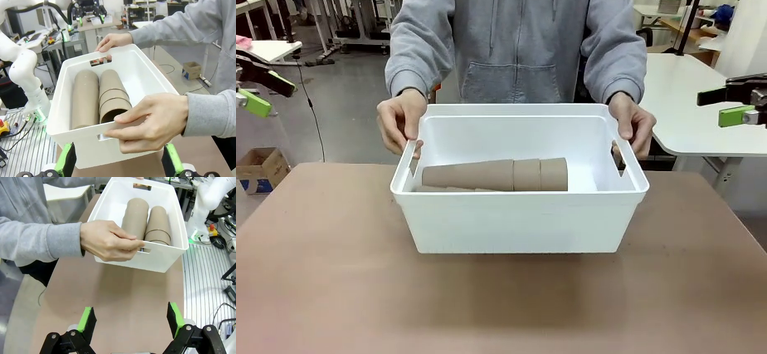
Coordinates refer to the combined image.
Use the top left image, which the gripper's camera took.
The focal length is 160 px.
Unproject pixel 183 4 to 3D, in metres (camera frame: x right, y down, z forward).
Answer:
(2.196, -2.832, 4.663)

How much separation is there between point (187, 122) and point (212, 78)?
8.941 ft

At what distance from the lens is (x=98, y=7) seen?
670 millimetres

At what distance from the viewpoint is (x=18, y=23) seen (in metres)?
4.356

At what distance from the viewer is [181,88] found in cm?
233.2

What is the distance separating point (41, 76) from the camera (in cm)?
233.1

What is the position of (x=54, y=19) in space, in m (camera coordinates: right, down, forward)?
(-0.914, -1.025, 2.136)

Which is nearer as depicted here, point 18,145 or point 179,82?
point 18,145

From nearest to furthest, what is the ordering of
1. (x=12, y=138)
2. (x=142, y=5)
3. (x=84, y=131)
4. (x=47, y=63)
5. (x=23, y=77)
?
(x=84, y=131) → (x=23, y=77) → (x=12, y=138) → (x=47, y=63) → (x=142, y=5)

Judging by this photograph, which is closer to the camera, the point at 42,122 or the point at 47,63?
the point at 42,122

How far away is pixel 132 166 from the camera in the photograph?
49.7 cm

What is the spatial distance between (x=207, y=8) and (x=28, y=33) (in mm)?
3265

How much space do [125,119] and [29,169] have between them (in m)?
0.671

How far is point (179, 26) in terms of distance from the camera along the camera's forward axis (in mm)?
551

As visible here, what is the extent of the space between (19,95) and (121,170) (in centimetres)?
212.6

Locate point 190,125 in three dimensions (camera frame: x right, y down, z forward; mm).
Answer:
(114, 55, 234)

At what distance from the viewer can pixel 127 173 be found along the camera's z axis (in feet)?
1.564

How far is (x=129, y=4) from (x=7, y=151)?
5.562 m

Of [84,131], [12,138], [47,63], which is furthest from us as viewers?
[47,63]

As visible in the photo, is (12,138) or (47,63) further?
(47,63)

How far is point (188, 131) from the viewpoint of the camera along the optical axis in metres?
0.239

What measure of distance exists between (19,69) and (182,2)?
5.505 metres

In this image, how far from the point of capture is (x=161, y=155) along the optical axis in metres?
0.521
